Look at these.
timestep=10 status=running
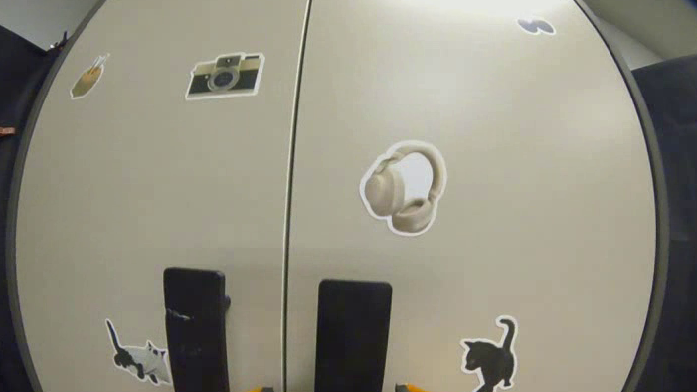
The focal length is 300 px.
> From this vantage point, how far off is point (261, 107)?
About 17.7 cm.
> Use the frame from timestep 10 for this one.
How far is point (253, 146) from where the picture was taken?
About 17.0 cm.
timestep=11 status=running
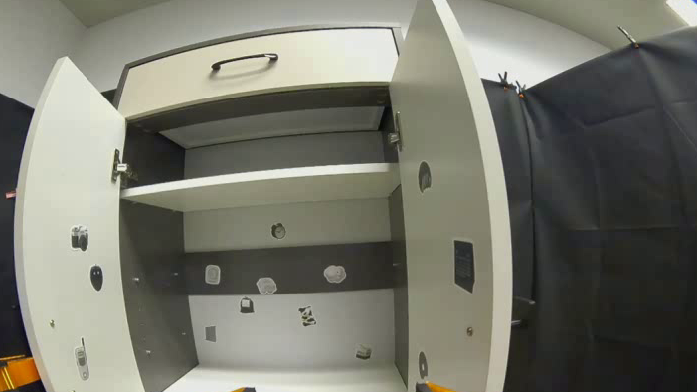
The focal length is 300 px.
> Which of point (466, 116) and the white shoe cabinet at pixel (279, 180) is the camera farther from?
The white shoe cabinet at pixel (279, 180).
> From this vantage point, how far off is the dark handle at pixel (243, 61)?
About 42.4 cm.
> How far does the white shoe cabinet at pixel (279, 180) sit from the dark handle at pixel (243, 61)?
About 25.2 cm.
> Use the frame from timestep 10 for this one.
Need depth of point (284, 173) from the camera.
About 16.7 cm.
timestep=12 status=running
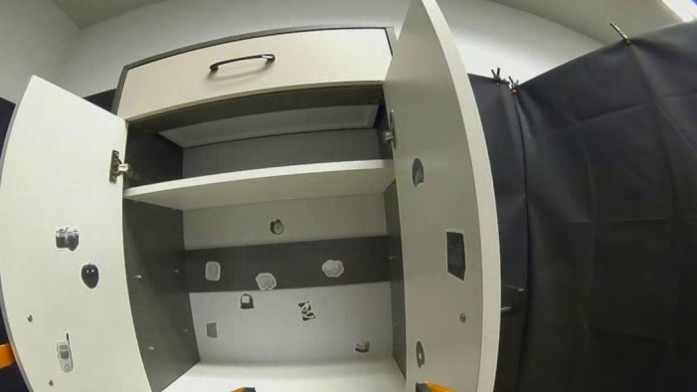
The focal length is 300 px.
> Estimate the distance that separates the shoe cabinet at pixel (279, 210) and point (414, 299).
About 37.8 cm.
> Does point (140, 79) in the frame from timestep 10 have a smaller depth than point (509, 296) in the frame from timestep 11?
No.
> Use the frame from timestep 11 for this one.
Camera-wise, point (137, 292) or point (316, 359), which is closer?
Point (137, 292).
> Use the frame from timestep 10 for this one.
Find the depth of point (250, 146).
About 17.0 cm.
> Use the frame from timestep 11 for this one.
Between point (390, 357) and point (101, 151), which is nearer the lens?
Point (101, 151).
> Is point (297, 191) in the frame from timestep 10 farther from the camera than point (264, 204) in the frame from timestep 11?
No.
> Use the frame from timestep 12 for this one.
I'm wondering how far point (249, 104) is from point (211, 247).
About 35.7 cm.
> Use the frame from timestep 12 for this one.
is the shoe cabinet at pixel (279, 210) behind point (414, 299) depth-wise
Yes.
